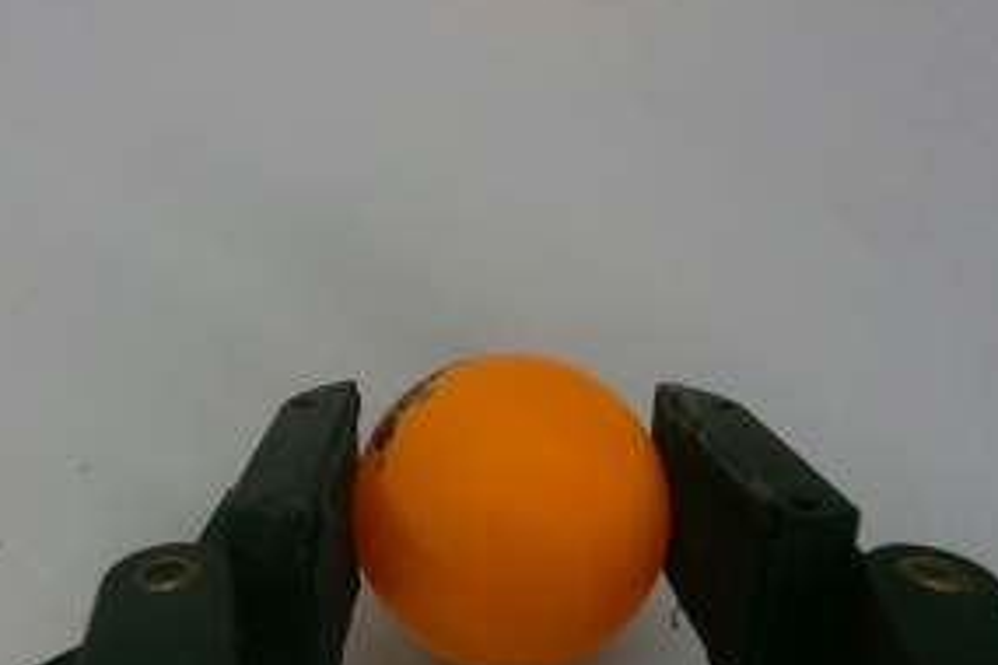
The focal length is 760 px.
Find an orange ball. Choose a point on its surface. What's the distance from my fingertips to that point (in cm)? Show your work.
Where the fingertips would meet: at (503, 441), depth ≈ 11.2 cm
Orange ball: at (509, 505), depth ≈ 7.3 cm
Forward = object depth - fingertip depth = 7.3 - 11.2 = -3.9 cm
Right of the fingertips ≈ -0.3 cm
Down from the fingertips ≈ 0.4 cm
Total distance = √(forward² + right² + down²) = √((-3.9)² + (-0.3)² + 0.4²) = 3.9 cm
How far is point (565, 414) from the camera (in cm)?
7.7
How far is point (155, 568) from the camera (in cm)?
6.8
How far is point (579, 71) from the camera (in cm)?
17.0
